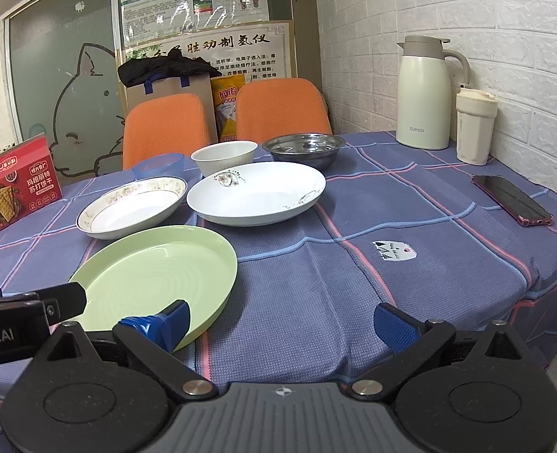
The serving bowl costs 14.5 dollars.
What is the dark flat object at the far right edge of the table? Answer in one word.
Phone
What distance separates the cup at column 476, row 127 from the camera?
Around 432 mm.
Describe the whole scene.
Several bowls and plates sit on a table covered with a blue striped cloth, along with a pitcher, a lidded cup and a dark phone. Two orange chairs stand behind the table, near a white brick wall and a poster with Chinese writing. Black gripper parts with blue pads fill the bottom of the view.
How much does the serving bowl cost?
The serving bowl costs 14.5 dollars.
closest to cam between the thermos jug at column 425, row 92 and the phone at column 512, row 201?
The phone.
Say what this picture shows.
A black gripper with blue pads faces a cloth-covered table set with bowls and plates, with orange chairs behind it.
How much distance lies between the phone at column 512, row 201 and the spot at pixel column 188, row 25, point to point?
Around 1542 mm.
